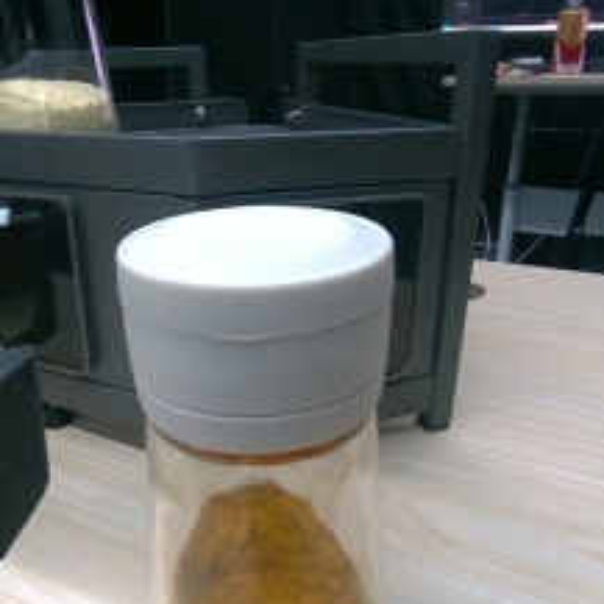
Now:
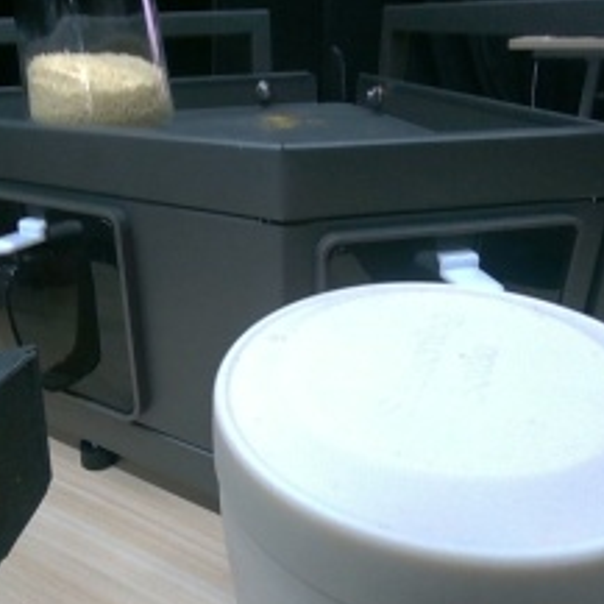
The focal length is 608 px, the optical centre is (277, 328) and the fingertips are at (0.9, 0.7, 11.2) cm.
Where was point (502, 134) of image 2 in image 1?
[362, 131]
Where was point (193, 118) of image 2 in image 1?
[135, 131]
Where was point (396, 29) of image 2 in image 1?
[308, 61]
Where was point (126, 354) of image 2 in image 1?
[77, 316]
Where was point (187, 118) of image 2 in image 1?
[131, 131]
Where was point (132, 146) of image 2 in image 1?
[78, 144]
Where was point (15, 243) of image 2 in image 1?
out of view
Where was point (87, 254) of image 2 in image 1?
[44, 238]
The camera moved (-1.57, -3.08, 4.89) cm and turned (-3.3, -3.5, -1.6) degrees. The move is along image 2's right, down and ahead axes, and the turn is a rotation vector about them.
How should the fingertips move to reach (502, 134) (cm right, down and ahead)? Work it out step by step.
Same point in image 1: (362, 131)
Lens distortion: small
With the camera's turn undone = (362, 131) rotated by (3.3, 3.5, 1.6) degrees = (409, 92)
Parallax in x = 409 − 502 = -93 px
Pixels from centre = 409 − 277 = 132 px
Depth = (focal length × move right − pixels from centre × move ahead) ÷ parallax = (608 × (-1.57) − 132 × 4.89) ÷ (-93) = (-954.56 − 645.48) ÷ (-93) = -1600.04 ÷ (-93) = 17.2 cm
Right of the camera = (x − centre x) × depth ÷ focal length = (502 − 277) × 17.2 ÷ 608 = 6.4 cm
Down from the camera = (y − centre y) × depth ÷ focal length = (134 − 328) × 17.2 ÷ 608 = -5.5 cm
Offset = (right, down, depth) − fingertips = (6.4, -5.5, 17.2) − (0.9, 0.7, 11.2) = (5.5, -6.2, 6.0) cm
Between the fingers? no
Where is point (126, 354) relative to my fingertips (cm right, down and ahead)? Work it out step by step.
Same point in image 1: (77, 316)
Lens distortion: small
With the camera's turn undone = (77, 316) rotated by (3.3, 3.5, 1.6) degrees = (118, 276)
Parallax in y = 276 − 354 = -78 px
Pixels from centre = 276 − 328 = -52 px
Depth = (focal length × move down − pixels from centre × move ahead) ÷ parallax = (608 × (-3.08) − (-52) × 4.89) ÷ (-78) = (-1872.64 − (-254.28)) ÷ (-78) = -1618.36 ÷ (-78) = 20.7 cm
Right of the camera = (x − centre x) × depth ÷ focal length = (126 − 277) × 20.7 ÷ 608 = -5.1 cm
Down from the camera = (y − centre y) × depth ÷ focal length = (354 − 328) × 20.7 ÷ 608 = 0.9 cm
Offset = (right, down, depth) − fingertips = (-5.1, 0.9, 20.7) − (0.9, 0.7, 11.2) = (-6.0, 0.2, 9.5) cm
Between the fingers? no
